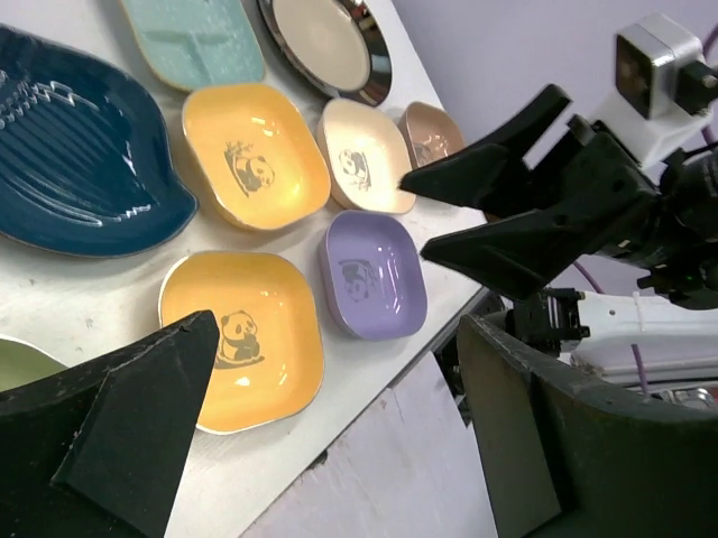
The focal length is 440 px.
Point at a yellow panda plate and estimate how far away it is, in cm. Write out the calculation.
Location: (267, 372)
Edge pixels: (219, 253), (269, 420)
Apparent size = √((269 − 219)² + (420 − 253)²) = 174 px
Actual size ≈ 14.4 cm
Distance = focal length × actual size / apparent size = 440 × 14.4 / 174 = 36.4 cm
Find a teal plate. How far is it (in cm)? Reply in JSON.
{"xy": [198, 44], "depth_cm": 43.2}
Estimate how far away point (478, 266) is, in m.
0.268
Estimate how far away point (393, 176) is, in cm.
60.3
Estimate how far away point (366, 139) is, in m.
0.588
